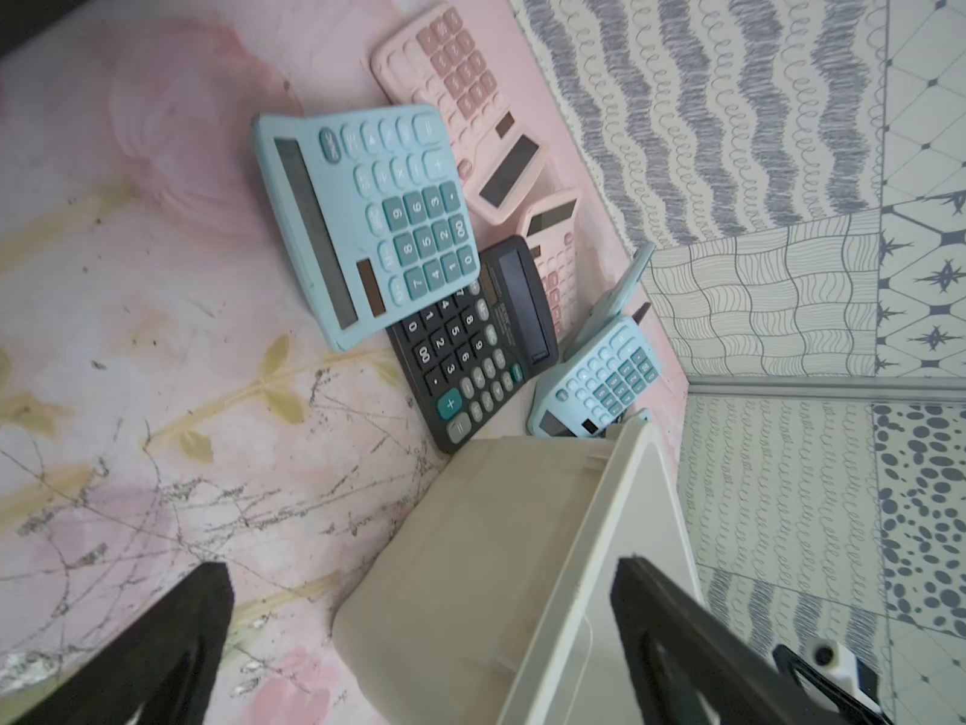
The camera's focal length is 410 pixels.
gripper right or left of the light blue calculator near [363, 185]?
Right
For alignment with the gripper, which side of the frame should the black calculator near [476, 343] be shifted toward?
Left
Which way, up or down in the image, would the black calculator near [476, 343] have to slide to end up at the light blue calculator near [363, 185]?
Up
